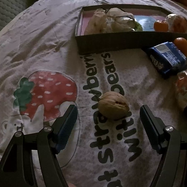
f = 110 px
I need the width of the walnut at [113, 105]. I need it in metres. Tell me briefly. The walnut at [113, 105]: about 0.035 metres.
Roughly how far is the walnut at [113, 105] from the strawberry-print bedspread at [27, 55] in the actual scene, in metres? Tell me briefly. 0.228 metres or so.
When you look at this photo, can you tell me which of the two, the walnut at [113, 105] or the strawberry-print bedspread at [27, 55], is positioned farther away from the camera that took it? Tell me briefly. The strawberry-print bedspread is farther.
